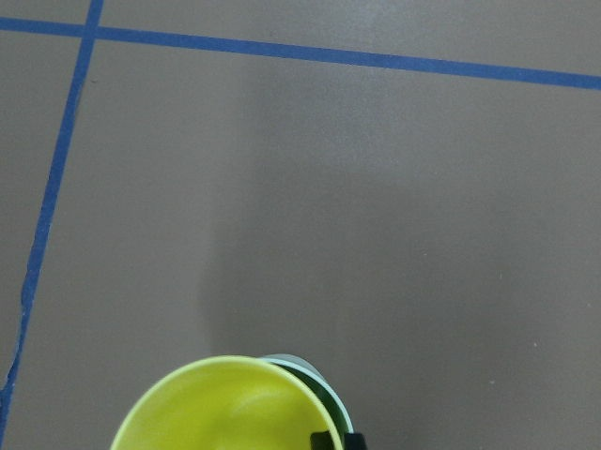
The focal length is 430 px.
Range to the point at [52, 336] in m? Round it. 0.29m.
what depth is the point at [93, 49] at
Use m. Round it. 0.32m.
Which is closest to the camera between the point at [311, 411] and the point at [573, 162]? The point at [311, 411].
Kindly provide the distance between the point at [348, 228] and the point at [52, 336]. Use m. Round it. 0.21m.
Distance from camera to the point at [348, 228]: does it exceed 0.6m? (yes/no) No.
